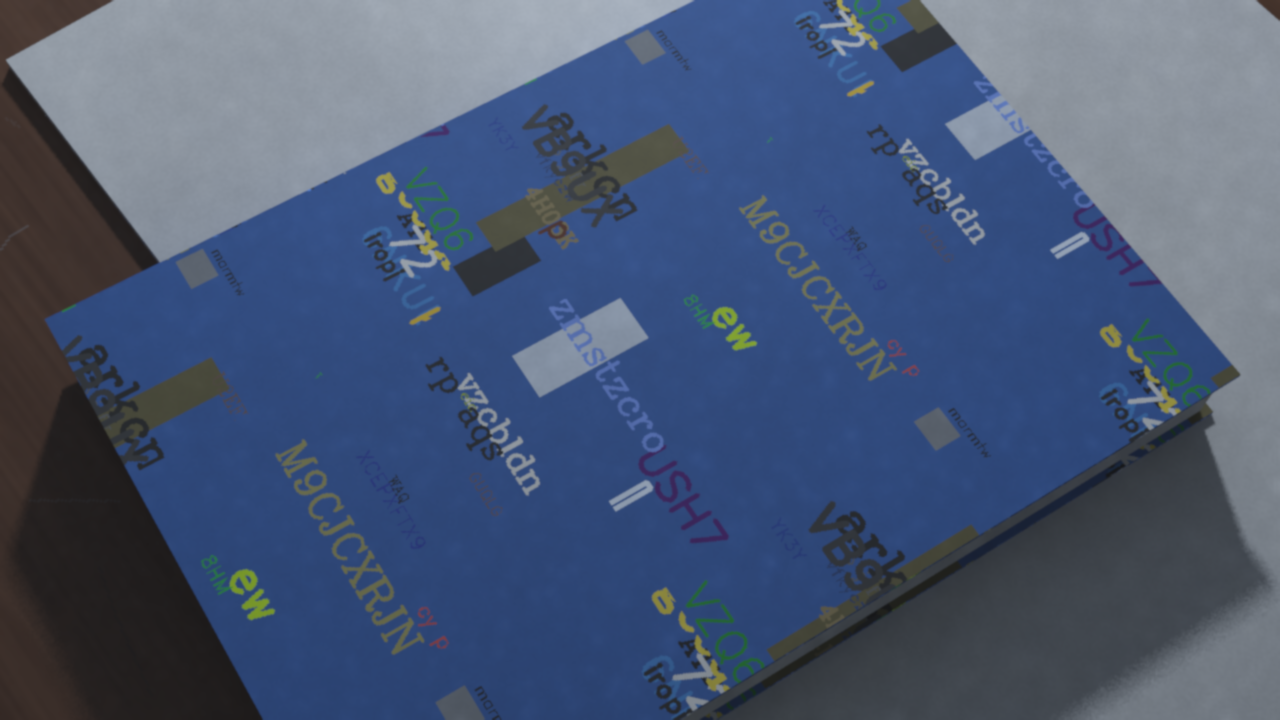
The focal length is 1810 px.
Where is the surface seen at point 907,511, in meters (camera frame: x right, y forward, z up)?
(0.046, 0.312, -0.026)

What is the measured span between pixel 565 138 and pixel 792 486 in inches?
3.24

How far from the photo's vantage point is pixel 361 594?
30.2 centimetres

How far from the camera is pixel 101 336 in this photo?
32.3 centimetres

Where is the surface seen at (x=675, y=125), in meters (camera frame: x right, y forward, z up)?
(0.007, 0.347, 0.045)

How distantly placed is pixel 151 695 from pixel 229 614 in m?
0.03

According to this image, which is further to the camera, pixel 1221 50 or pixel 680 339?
pixel 1221 50

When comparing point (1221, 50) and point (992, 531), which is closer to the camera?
point (992, 531)

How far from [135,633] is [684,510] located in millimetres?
99

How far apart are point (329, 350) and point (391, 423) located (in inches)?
0.73

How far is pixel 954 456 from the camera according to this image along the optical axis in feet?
1.04

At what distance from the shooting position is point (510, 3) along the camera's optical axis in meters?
0.38

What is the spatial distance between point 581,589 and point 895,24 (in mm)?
134

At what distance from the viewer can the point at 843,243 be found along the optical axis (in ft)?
1.10

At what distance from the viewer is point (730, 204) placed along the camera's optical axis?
1.113 ft

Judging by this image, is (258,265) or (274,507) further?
(258,265)

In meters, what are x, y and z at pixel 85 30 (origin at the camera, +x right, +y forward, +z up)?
(-0.115, 0.373, 0.068)

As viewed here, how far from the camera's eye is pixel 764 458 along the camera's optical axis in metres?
0.32

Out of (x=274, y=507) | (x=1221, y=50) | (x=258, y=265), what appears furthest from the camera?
(x=1221, y=50)

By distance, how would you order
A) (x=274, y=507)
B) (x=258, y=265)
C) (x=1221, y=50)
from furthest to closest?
(x=1221, y=50) > (x=258, y=265) > (x=274, y=507)

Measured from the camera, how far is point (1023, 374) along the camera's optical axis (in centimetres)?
32.5

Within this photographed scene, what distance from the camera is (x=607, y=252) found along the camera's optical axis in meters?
0.33

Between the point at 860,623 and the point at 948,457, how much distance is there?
0.109 ft
